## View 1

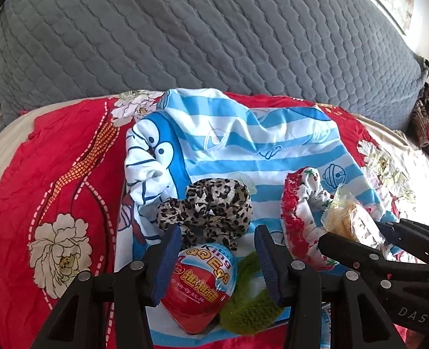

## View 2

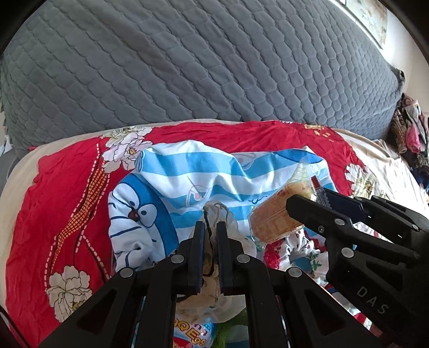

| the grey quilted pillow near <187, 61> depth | 291 millimeters |
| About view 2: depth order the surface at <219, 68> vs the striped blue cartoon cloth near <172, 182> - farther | The surface at <219, 68> |
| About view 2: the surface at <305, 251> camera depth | 156 millimeters |
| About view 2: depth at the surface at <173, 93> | 333 millimeters |
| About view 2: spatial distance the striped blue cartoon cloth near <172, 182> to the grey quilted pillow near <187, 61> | 300 millimeters |
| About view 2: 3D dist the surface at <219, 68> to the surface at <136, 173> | 324 millimeters |
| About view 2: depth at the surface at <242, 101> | 395 millimeters |
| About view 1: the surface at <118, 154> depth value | 211 millimeters |
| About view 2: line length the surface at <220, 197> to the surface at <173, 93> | 286 millimeters |
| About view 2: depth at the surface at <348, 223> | 82 millimeters |
